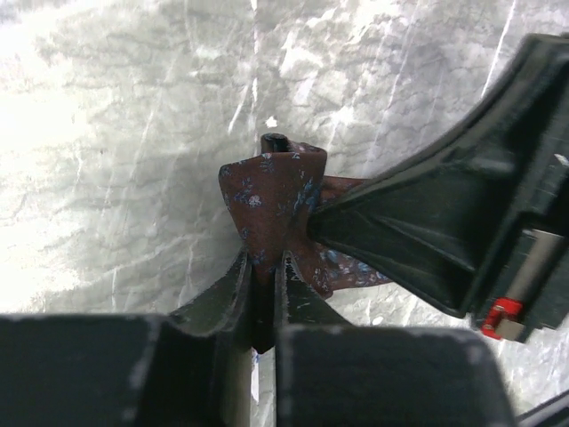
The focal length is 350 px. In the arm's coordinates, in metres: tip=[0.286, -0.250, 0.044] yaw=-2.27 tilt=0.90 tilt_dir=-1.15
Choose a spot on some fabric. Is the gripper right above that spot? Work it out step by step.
Fabric: pixel (271, 190)
Spot straight below the gripper: (242, 245)
Error right in the picture ≈ -0.007 m, after correcting for the viewing angle (in raw pixels, the point is right of the landing spot)
Error up in the picture ≈ 0.030 m
Picture right, in the arm's axes = (cos(yaw), sin(yaw)) = (cos(-2.27), sin(-2.27)) = (-0.644, -0.765)
Picture up, in the arm's axes = (-sin(yaw), cos(yaw)) = (0.765, -0.644)
Move = error right · picture right + error up · picture up = -0.007 · (-0.644, -0.765) + 0.030 · (0.765, -0.644) = (0.027, -0.014) m
Target = tip + move = (0.286, -0.250) + (0.027, -0.014) = (0.313, -0.264) m
Length of the move = √(0.027² + (-0.014)²) = 0.030 m
Lined up (within 0.02 m)? 0.030 ≥ 0.02, so no
